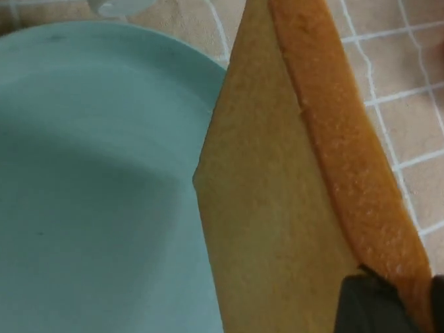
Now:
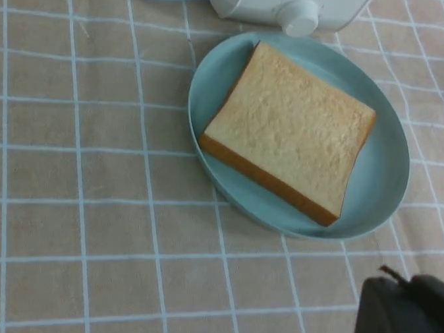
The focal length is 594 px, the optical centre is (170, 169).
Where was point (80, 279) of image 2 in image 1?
out of view
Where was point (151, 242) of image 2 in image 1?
out of view
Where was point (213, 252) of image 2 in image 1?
out of view
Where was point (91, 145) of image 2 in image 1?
out of view
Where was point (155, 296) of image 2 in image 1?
out of view
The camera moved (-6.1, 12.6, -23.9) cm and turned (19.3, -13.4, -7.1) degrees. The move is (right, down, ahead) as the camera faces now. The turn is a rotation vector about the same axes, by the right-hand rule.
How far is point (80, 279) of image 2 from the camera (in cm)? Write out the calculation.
Match in image 1: out of view, so can't triangulate
Depth by eye ≈ 36.4 cm
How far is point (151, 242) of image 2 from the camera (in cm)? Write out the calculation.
Match in image 1: out of view, so can't triangulate
Depth by eye ≈ 39.2 cm
